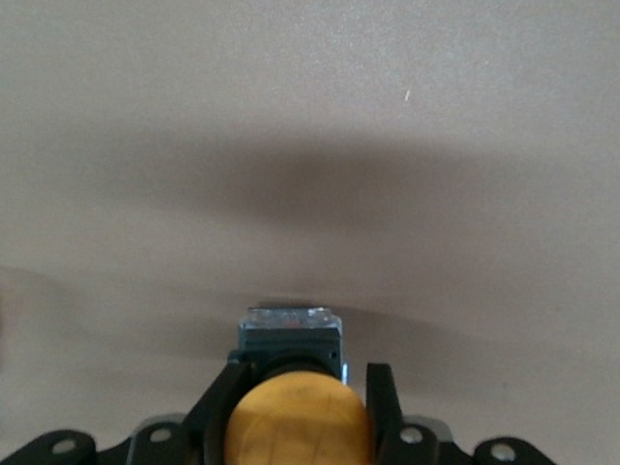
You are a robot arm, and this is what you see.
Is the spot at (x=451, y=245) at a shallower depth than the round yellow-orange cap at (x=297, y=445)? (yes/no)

No

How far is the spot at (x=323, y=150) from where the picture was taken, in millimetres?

200 millimetres

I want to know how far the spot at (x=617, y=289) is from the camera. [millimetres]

200 millimetres

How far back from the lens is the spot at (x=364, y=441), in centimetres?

13.5 centimetres

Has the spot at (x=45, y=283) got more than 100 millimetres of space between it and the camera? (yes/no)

Yes

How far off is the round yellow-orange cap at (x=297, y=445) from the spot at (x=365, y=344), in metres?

0.088 metres

